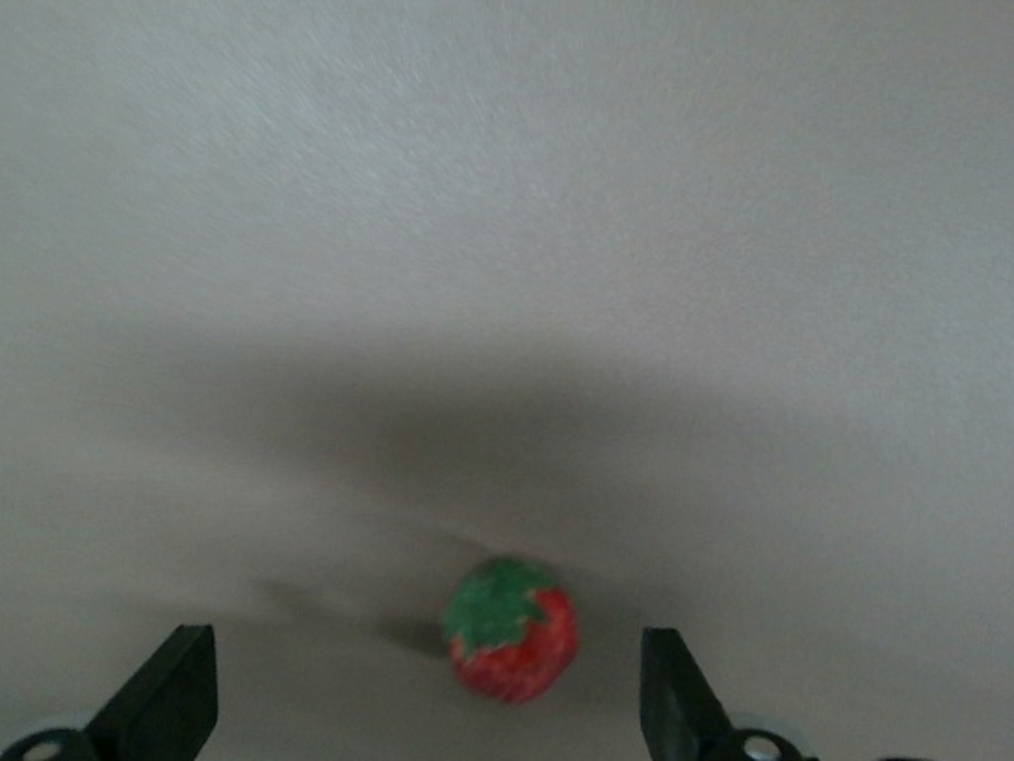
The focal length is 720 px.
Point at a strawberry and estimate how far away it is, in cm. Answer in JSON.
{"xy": [509, 622], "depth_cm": 17.6}
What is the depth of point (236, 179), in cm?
17.4
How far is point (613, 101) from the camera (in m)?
0.176
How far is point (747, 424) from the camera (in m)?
0.191
